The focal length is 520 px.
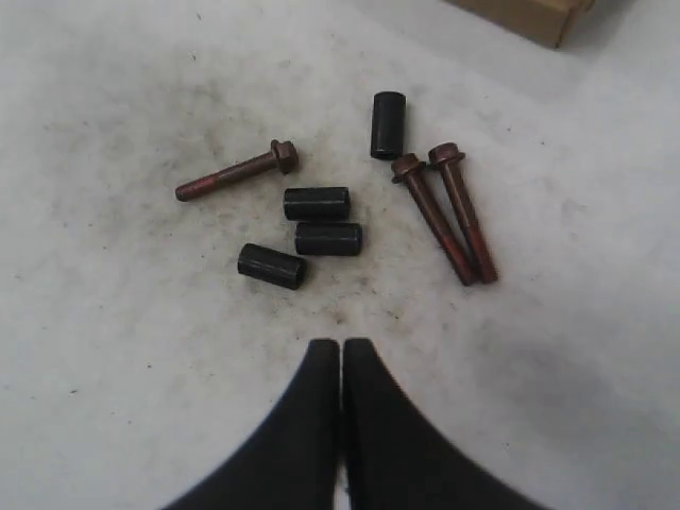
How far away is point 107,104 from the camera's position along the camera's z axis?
0.324 m

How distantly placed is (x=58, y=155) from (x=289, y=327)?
0.598 feet

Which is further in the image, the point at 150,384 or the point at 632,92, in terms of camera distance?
the point at 150,384

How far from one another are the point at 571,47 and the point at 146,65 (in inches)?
9.66

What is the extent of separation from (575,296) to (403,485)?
21.9cm

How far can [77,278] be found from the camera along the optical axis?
0.309 metres

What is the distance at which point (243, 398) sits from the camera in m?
0.279

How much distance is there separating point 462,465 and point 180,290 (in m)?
0.250

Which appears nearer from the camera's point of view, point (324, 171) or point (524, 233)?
point (524, 233)

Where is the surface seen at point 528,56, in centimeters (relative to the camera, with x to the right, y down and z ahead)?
(9.9, -9.2, 27.8)

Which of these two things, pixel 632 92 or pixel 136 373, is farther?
pixel 136 373

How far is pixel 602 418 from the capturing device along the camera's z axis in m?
0.246

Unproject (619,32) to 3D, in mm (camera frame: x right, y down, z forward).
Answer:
(144, -102, 271)

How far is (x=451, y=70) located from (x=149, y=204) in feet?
0.618

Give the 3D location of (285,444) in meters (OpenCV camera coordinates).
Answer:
(-0.008, 0.031, 0.075)

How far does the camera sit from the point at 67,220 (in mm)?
317

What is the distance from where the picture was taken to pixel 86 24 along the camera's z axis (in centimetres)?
33.7

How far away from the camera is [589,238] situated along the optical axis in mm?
258

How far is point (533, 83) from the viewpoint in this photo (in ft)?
0.904

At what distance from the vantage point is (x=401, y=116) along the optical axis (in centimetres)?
27.3

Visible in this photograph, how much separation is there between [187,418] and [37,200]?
163mm
